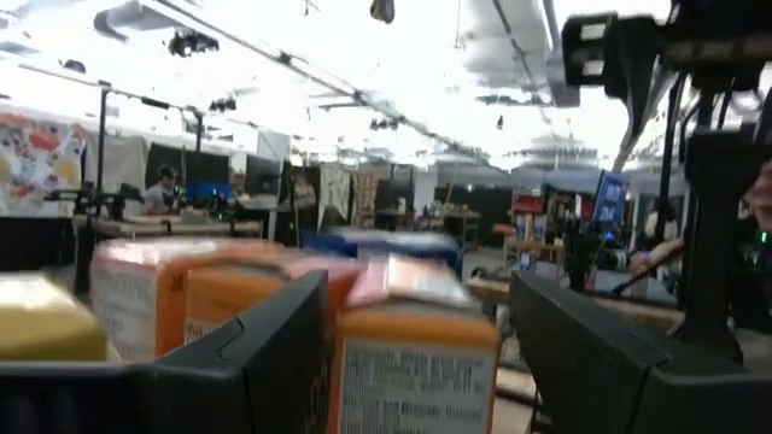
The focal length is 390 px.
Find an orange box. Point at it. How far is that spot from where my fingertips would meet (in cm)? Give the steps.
Where the fingertips would meet: at (424, 288), depth ≈ 11.0 cm
Orange box: at (416, 338), depth ≈ 9.6 cm
Forward = object depth - fingertip depth = 9.6 - 11.0 = -1.4 cm
Right of the fingertips ≈ -0.3 cm
Down from the fingertips ≈ 1.0 cm
Straight-line distance = √(forward² + right² + down²) = √((-1.4)² + (-0.3)² + 1.0²) = 1.7 cm
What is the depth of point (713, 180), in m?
0.457
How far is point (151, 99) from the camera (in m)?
4.496
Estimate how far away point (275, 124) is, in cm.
517.5
